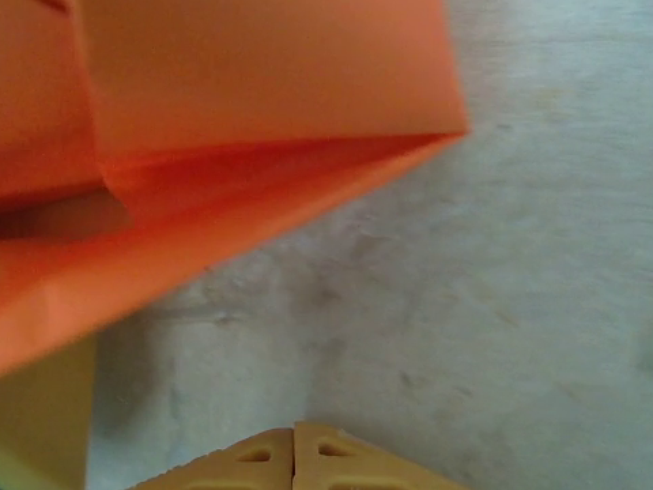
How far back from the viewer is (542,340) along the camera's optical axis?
0.253 feet

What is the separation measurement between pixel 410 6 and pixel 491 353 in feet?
0.163

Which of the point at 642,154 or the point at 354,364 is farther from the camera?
the point at 354,364

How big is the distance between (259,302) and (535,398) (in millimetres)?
49

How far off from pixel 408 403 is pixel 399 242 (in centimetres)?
2.6

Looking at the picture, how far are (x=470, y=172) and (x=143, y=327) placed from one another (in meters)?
0.075

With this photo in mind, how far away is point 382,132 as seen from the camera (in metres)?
0.072

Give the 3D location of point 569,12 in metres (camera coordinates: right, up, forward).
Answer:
(0.032, 0.031, 0.073)

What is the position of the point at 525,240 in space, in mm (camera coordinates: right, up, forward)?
(28, 1, 77)

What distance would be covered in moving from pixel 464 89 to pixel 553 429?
5.0 cm

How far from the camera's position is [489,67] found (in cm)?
7.8

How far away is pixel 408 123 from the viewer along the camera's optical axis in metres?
0.073

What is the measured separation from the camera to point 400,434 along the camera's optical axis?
0.087m

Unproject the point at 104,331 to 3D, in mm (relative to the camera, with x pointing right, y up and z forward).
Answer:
(-51, -20, 120)

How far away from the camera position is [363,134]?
2.78 inches

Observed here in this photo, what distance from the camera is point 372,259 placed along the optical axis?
8.8 centimetres

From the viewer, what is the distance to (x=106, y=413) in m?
0.121

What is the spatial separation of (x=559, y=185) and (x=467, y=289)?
0.019 metres

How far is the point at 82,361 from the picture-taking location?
0.325ft
